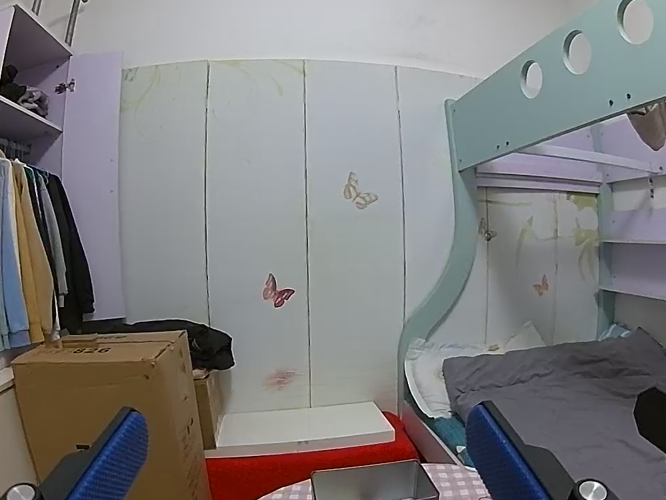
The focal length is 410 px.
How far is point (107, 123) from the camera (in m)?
1.42
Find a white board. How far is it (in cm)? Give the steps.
Location: (351, 101)
Edge pixels: (308, 237), (402, 235)
Apparent span = √((402 − 308)² + (237 − 235)²) = 94 px
Real span ≈ 38.2 cm
Distance = focal length × real span / apparent span = 410 × 38.2 / 94 = 166.6 cm
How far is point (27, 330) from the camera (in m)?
1.00
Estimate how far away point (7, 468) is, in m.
0.78
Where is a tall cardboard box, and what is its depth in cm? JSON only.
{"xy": [73, 387], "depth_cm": 86.4}
